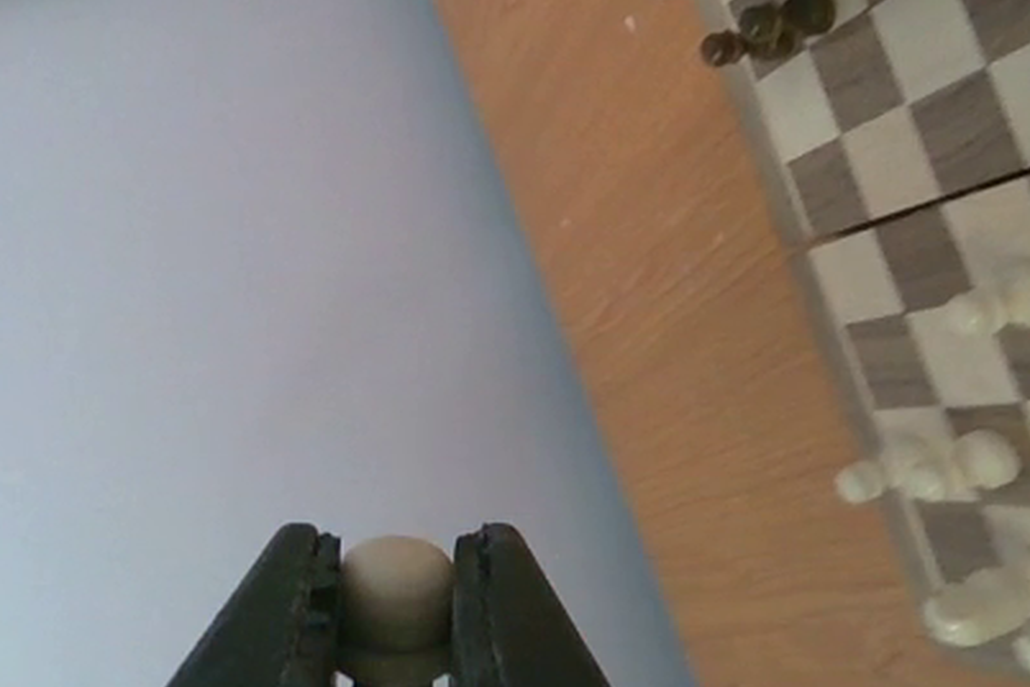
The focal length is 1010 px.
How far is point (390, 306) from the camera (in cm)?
69.7
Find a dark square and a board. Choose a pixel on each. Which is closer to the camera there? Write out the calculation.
Dark square: pixel (890, 360), depth: about 31.7 cm
Board: pixel (936, 88), depth: about 27.2 cm
Comparison: 27.2 < 31.7
Closer to the camera: board
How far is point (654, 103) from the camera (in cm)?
46.4
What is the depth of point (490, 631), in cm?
6.9
